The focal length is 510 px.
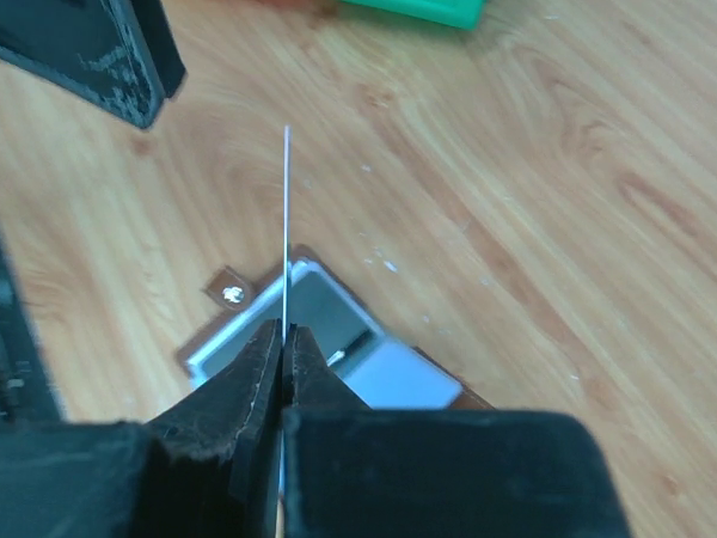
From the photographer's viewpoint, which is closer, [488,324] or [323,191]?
[488,324]

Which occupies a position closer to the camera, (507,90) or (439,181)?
(439,181)

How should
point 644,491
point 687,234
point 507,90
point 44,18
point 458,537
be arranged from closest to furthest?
point 458,537
point 44,18
point 644,491
point 687,234
point 507,90

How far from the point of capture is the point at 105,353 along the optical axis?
29.6 centimetres

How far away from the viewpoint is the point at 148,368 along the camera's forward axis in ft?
0.959

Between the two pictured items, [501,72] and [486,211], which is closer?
[486,211]

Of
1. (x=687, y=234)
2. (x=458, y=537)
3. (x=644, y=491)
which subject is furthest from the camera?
(x=687, y=234)

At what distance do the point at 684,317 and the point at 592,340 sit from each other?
0.166ft

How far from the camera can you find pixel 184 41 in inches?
15.21

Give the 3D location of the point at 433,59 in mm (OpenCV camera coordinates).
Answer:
(51, -147, 367)

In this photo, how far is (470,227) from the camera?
0.318 meters

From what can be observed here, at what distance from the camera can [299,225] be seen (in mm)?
323

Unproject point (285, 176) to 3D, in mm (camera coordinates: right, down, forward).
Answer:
(-49, -60, 332)

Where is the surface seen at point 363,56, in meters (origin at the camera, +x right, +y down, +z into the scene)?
(0.003, -0.153, 0.371)

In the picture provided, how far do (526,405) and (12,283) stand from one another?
32.7 cm

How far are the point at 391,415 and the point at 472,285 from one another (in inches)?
10.86

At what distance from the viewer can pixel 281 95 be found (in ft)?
1.189

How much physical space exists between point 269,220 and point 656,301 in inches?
8.94

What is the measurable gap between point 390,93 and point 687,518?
0.292 meters

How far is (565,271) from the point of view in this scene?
0.305 meters

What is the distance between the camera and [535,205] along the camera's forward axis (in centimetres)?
32.2

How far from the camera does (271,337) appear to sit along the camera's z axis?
0.125m

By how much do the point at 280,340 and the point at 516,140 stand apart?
0.870 ft
